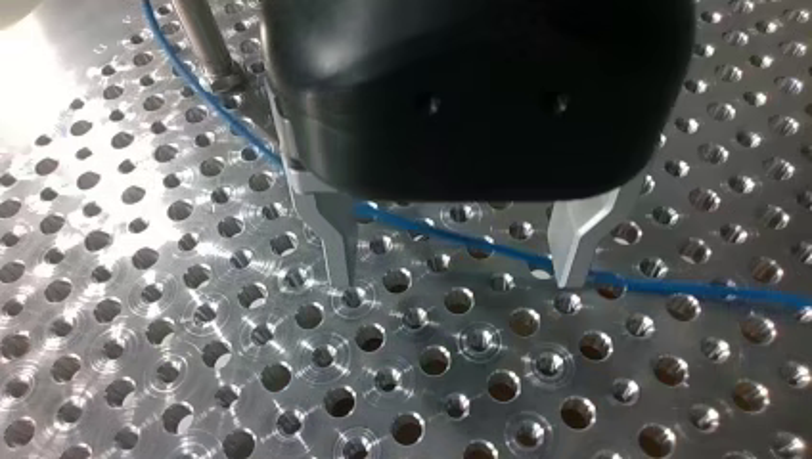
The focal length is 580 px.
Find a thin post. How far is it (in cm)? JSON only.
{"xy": [200, 39], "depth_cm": 21.0}
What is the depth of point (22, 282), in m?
0.189
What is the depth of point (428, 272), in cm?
17.9
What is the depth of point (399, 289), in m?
0.184
